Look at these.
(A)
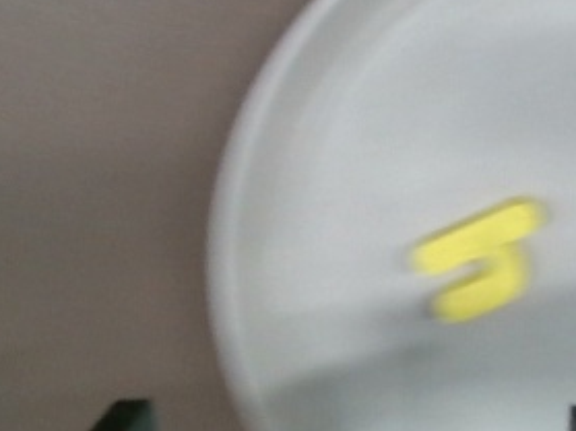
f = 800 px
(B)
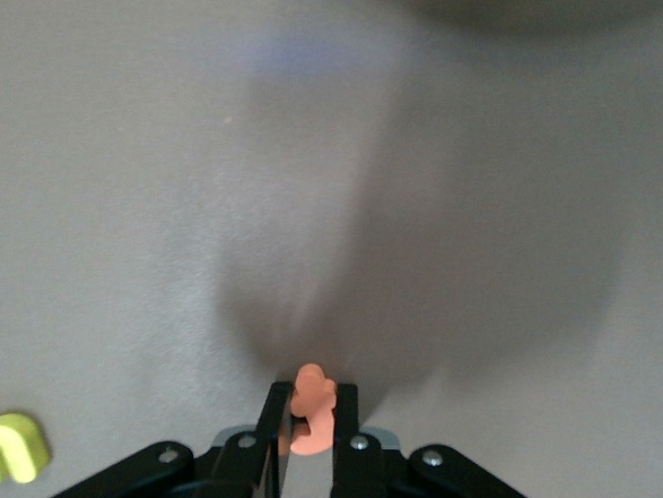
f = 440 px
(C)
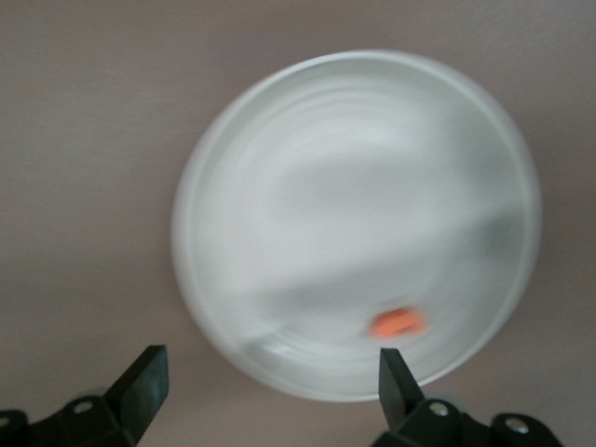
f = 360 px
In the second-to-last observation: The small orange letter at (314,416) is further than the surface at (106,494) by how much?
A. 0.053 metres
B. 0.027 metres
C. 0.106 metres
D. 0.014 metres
A.

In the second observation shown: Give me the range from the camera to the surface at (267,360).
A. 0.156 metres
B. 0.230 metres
A.

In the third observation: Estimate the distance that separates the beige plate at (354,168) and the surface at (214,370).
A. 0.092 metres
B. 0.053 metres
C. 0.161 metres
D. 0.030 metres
C.

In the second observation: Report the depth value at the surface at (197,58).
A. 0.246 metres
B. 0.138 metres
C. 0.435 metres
B.

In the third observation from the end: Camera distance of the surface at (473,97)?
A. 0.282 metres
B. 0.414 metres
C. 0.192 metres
C.

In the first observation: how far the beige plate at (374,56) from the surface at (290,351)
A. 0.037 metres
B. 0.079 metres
B.

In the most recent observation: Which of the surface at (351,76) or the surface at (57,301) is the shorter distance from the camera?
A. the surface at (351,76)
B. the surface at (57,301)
A.

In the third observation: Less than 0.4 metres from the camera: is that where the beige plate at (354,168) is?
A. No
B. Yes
B.

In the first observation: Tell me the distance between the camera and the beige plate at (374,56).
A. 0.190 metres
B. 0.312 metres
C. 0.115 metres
A.

